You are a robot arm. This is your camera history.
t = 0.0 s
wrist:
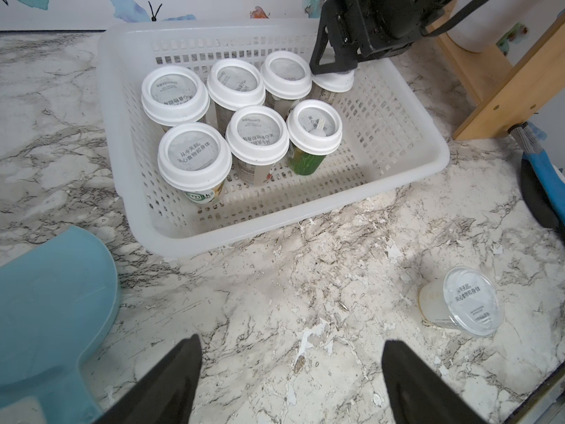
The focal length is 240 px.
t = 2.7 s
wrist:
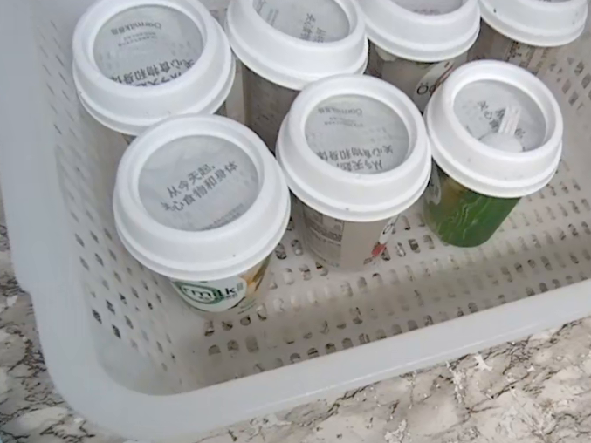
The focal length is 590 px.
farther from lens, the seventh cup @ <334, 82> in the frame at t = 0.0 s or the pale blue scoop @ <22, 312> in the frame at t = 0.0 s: the seventh cup
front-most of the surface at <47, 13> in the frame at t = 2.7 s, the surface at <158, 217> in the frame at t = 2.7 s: the surface at <158, 217> in the frame at t = 2.7 s
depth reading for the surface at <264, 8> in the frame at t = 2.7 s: 12.6 inches
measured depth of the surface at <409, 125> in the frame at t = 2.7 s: 10.9 inches
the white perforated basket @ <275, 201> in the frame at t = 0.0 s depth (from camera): 13.1 inches
